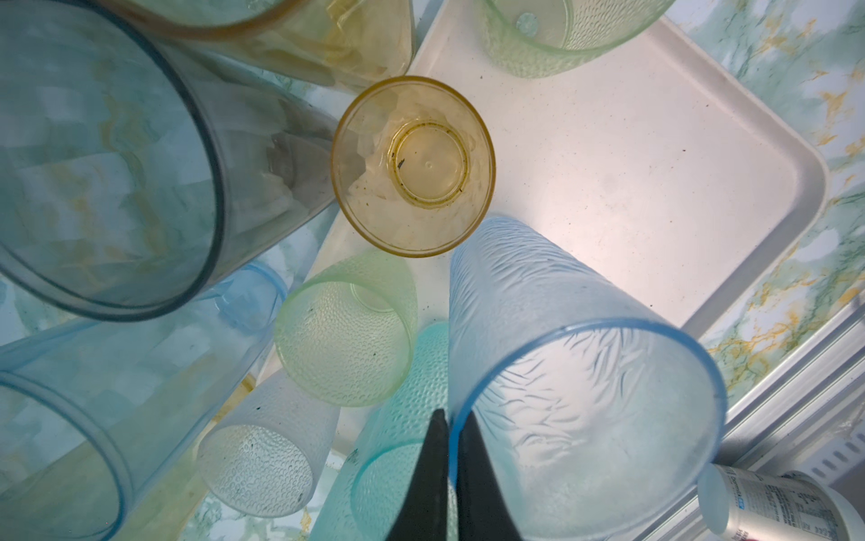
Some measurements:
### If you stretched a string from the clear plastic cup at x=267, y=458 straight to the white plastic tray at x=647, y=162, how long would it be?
The vector from the clear plastic cup at x=267, y=458 to the white plastic tray at x=647, y=162 has a length of 30 cm.

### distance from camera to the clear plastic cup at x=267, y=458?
The z-distance from the camera to the clear plastic cup at x=267, y=458 is 18 cm.

